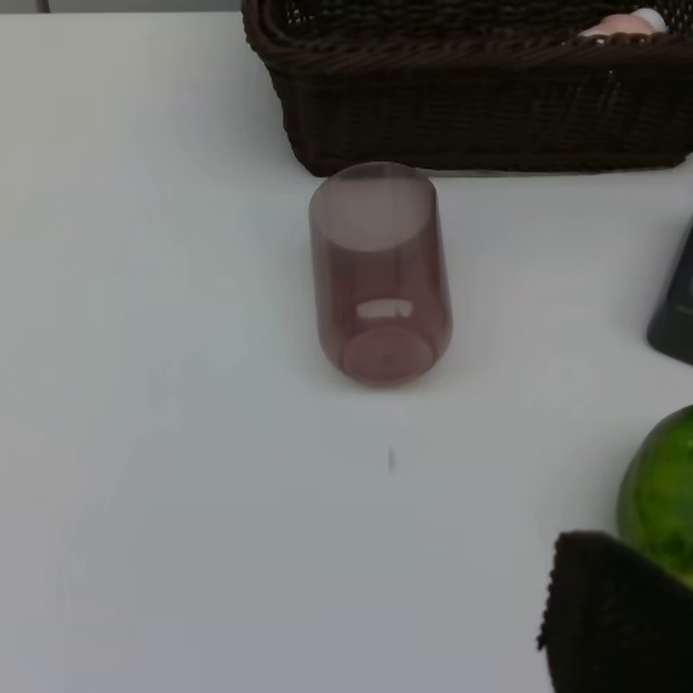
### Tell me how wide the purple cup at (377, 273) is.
2.4in

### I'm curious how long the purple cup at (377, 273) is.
4.4in

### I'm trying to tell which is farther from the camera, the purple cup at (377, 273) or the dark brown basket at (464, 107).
The dark brown basket

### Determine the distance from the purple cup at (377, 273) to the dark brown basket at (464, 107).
4.8in

